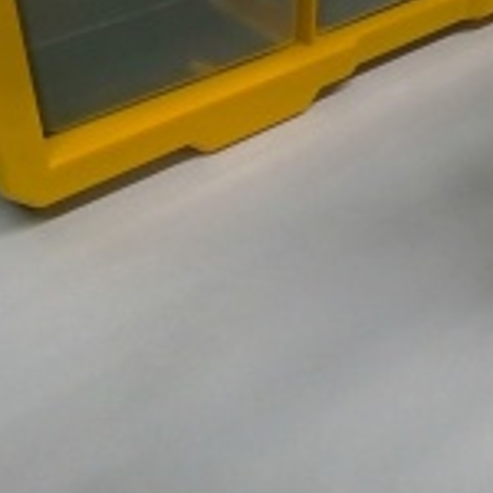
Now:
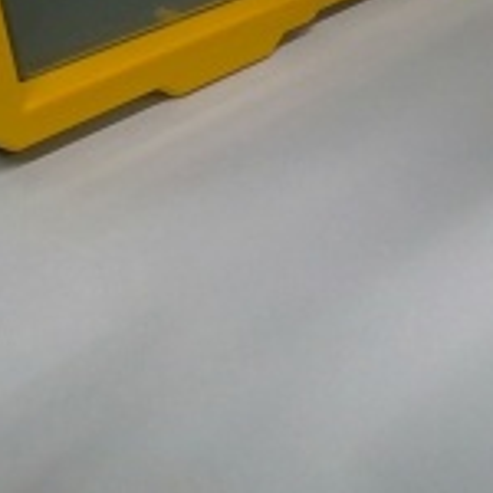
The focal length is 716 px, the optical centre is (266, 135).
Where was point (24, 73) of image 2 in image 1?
[50, 129]
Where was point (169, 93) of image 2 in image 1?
[200, 149]
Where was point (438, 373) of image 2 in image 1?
[475, 475]
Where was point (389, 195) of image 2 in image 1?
[426, 268]
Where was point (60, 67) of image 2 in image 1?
[89, 121]
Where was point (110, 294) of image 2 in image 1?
[127, 367]
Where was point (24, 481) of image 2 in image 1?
out of view
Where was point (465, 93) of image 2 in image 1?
out of view
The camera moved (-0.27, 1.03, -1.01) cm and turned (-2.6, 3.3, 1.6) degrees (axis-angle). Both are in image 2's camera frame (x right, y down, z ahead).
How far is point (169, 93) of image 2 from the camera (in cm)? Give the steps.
Match in image 1: (200, 149)
Lens distortion: small
Without the rotation = (200, 149) rotated by (2.6, -3.3, -1.6) degrees = (158, 119)
Shift in y = 119 − 93 = 26 px
Pixels from centre = 119 − 135 = -16 px
Depth = (focal length × move down − pixels from centre × move ahead) / shift = (716 × 1.03 − (-16) × (-1.01)) / 26 = (737.48 − 16.16) / 26 = 721.32 / 26 = 27.7 cm
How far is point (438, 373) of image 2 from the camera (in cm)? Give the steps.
Match in image 1: (475, 475)
Lens distortion: small
Without the rotation = (475, 475) rotated by (2.6, -3.3, -1.6) degrees = (436, 426)
Shift in y = 426 − 373 = 53 px
Pixels from centre = 426 − 135 = 291 px
Depth = (focal length × move down − pixels from centre × move ahead) / shift = (716 × 1.03 − 291 × (-1.01)) / 53 = (737.48 − (-293.91)) / 53 = 1031.39 / 53 = 19.5 cm
